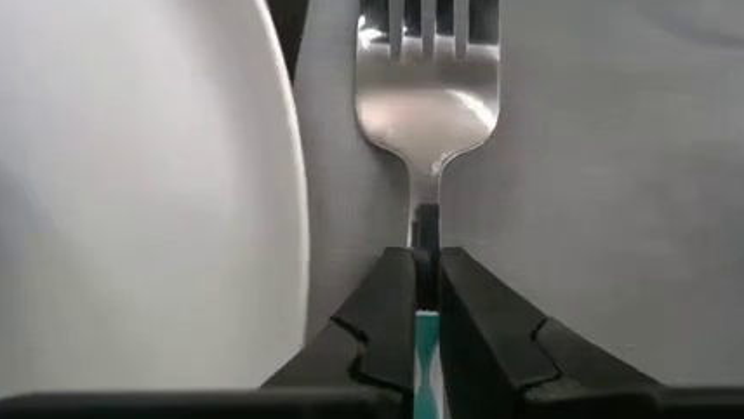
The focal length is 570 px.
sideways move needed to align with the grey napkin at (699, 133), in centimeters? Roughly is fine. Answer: Right by 5 cm
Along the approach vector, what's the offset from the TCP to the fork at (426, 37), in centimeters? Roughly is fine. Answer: 2 cm
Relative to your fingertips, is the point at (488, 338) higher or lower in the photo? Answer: Lower
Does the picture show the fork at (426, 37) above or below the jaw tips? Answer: Above
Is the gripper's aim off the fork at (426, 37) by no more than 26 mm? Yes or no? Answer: No
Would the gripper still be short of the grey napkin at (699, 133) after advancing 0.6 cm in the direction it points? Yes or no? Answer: Yes
